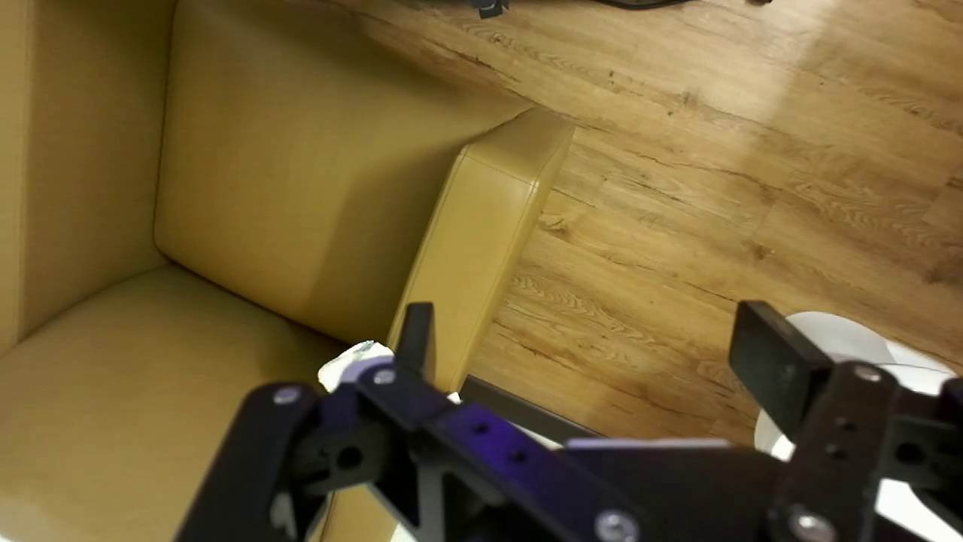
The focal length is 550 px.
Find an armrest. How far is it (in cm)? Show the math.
Position in the image: (506, 166)
Edges: (431, 222), (516, 260)
Span in pixels = √((516 − 431)² + (260 − 222)²) = 93 px
Physical span ≈ 11.1 cm
Distance = focal length × physical span / span in pixels = 550 × 11.1 / 93 = 65.6 cm
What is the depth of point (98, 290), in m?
0.973
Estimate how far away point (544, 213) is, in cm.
132.9
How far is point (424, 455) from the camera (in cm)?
9.5
